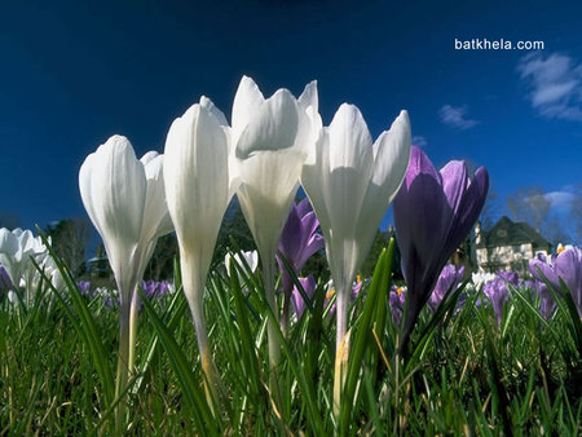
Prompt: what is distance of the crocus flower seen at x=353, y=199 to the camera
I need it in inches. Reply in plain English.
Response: About 11.2 in from the camera.

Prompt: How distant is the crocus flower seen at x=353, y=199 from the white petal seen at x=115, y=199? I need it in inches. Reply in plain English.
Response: The distance is about 3.6 in.

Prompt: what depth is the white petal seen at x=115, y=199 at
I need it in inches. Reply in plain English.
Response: About 11.9 in from the camera.

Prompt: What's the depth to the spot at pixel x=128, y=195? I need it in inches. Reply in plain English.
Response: Estimated at 11.9 in.

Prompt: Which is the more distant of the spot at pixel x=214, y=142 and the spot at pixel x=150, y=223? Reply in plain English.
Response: The spot at pixel x=150, y=223 lies farther out.

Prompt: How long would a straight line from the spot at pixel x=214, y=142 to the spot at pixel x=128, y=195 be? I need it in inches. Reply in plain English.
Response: approx 1.9 in

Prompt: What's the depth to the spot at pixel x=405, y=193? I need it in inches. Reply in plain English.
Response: 12.0 in, roughly.

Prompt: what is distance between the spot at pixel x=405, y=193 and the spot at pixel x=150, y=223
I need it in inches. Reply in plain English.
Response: Around 4.1 in, point to point.

